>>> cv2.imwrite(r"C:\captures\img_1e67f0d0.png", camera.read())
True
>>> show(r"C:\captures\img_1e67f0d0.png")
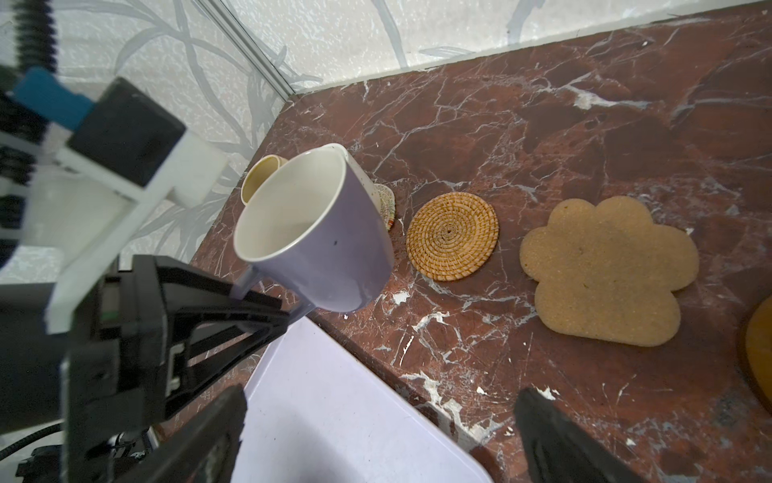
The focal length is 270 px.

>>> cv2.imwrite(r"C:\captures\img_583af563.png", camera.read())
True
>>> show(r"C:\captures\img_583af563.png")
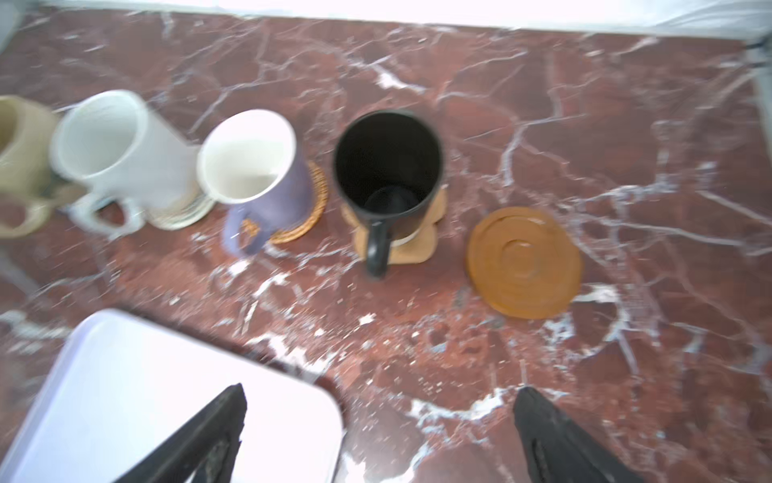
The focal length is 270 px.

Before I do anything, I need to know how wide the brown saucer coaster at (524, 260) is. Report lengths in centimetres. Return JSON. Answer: {"result_cm": 11.2}
